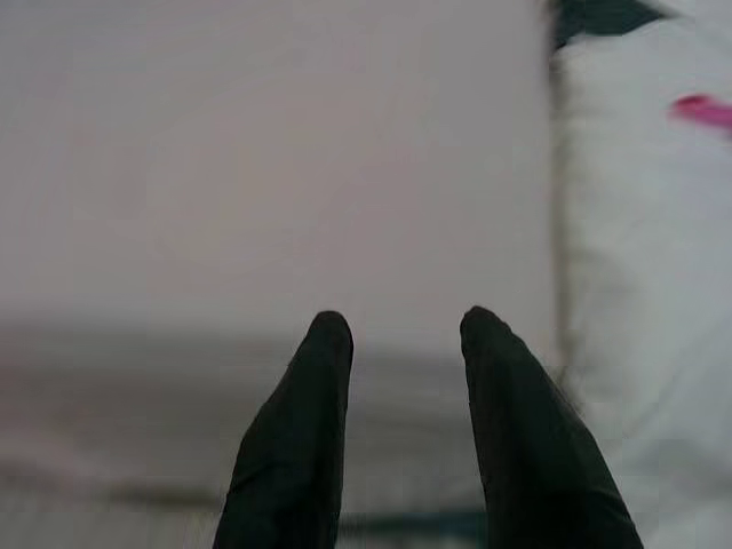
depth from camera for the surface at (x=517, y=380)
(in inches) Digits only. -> 2.9
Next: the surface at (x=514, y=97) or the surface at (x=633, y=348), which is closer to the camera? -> surface at (x=633, y=348)
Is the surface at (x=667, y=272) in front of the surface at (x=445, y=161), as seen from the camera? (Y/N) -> Y
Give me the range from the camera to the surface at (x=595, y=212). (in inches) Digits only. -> 9.7
